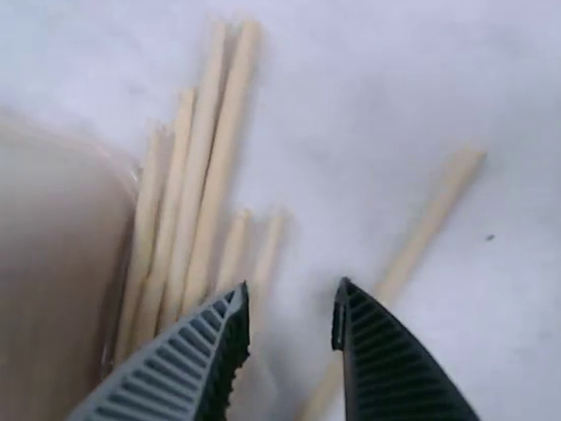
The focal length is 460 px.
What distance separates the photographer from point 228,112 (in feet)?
0.417

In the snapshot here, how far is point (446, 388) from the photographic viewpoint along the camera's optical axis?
0.088 metres

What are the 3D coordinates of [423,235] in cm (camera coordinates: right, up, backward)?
(4.0, -0.7, -12.8)

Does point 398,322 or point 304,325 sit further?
point 304,325

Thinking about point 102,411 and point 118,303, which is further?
point 118,303

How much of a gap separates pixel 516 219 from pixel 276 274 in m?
0.067

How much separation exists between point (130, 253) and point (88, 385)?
0.126ft

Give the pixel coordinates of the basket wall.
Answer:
[21,268]

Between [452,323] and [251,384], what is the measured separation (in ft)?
0.208

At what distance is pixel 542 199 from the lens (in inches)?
4.77

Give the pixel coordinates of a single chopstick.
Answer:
(429, 222)

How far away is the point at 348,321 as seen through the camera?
0.111m

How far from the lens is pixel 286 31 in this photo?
12.3cm

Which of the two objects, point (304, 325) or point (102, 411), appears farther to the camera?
point (304, 325)

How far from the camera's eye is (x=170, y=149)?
0.432ft

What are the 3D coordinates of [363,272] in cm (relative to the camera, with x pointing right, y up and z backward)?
(2.4, -1.8, -13.2)

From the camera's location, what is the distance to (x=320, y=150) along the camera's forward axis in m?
0.127

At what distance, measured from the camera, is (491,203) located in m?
0.123

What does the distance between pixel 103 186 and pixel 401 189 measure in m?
0.080
